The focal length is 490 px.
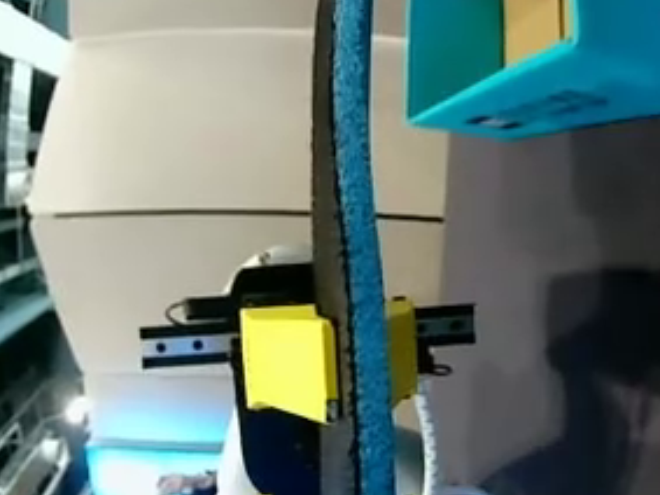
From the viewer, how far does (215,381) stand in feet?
6.336

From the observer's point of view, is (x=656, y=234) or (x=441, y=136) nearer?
(x=656, y=234)

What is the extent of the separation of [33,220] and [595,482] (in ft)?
5.444

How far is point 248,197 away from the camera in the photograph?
1.531m

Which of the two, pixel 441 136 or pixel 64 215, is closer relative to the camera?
pixel 64 215

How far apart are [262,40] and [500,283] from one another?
1.414 meters

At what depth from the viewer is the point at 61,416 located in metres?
5.690

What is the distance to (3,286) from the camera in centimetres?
536.4

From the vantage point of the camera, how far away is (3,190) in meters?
5.045

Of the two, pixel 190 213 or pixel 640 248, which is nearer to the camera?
pixel 640 248

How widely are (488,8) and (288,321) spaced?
63.8cm

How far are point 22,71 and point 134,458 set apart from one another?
16.919 ft

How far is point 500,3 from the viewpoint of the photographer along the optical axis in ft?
1.956

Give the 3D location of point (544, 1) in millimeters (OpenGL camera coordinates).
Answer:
(247, 301, -491)

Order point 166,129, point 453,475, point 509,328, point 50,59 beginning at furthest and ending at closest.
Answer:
point 50,59 → point 166,129 → point 453,475 → point 509,328

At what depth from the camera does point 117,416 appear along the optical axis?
1.857m

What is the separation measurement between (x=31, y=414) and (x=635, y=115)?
7.107 meters

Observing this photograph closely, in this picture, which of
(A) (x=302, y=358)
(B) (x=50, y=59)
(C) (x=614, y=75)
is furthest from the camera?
(B) (x=50, y=59)

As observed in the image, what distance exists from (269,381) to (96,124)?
1.675 m

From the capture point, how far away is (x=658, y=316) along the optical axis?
0.329 m

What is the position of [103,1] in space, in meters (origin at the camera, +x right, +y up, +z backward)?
(-0.837, 0.954, -1.544)

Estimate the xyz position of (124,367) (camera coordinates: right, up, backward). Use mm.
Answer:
(-844, -469, -1841)

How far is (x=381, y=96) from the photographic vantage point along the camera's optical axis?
5.485 ft
